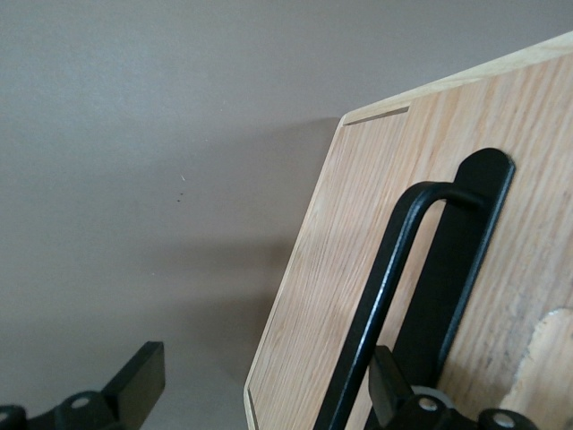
Which side of the fingers is the black bar handle located at 393,269 on, and how far over? Round it. Tell me briefly.
About 5 centimeters right, I think.
Vertical offset of the black bar handle located at 393,269 w.r.t. gripper axis, tool frame. Round it. Tell me briefly.
The black bar handle located at 393,269 is 4 centimeters up.
